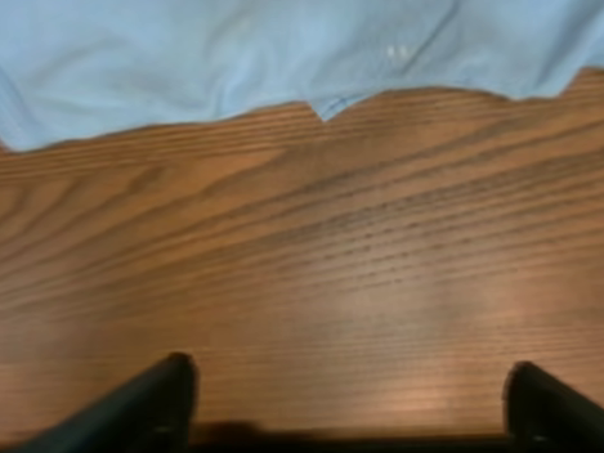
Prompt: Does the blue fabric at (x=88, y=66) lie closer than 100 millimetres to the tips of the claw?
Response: no

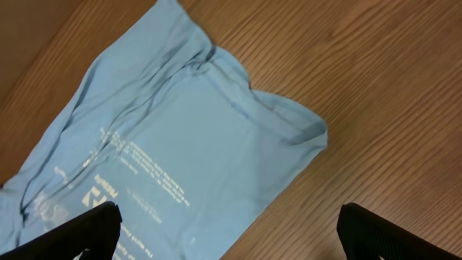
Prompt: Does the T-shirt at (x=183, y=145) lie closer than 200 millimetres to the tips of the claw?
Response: no

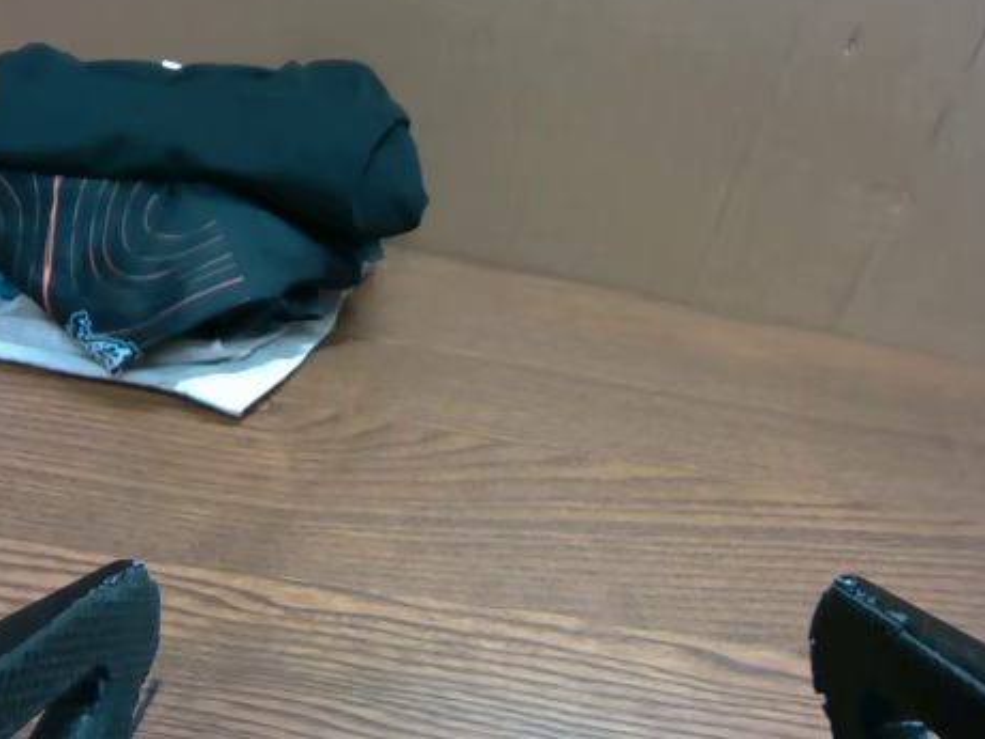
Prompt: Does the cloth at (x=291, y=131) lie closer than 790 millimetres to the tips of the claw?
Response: yes

